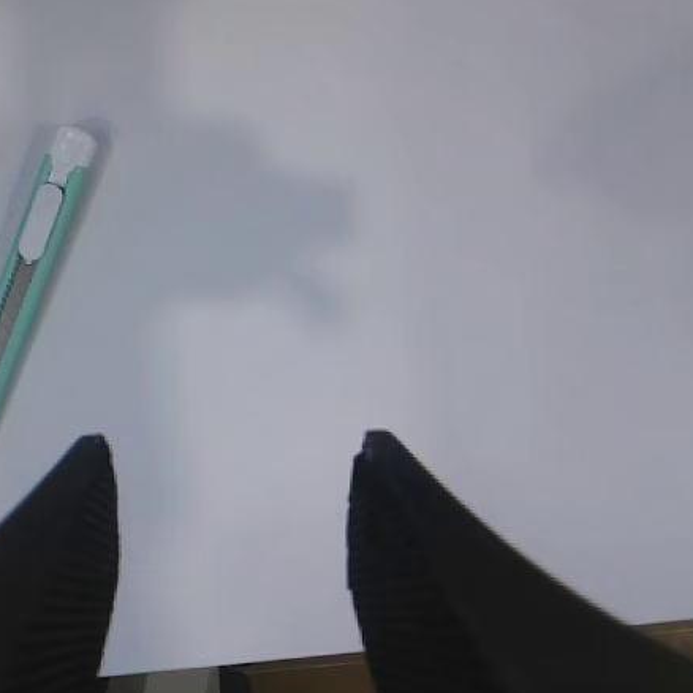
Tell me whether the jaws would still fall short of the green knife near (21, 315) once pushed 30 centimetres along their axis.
No.
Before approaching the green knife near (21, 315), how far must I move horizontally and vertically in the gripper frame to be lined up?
74 millimetres left / 53 millimetres down.
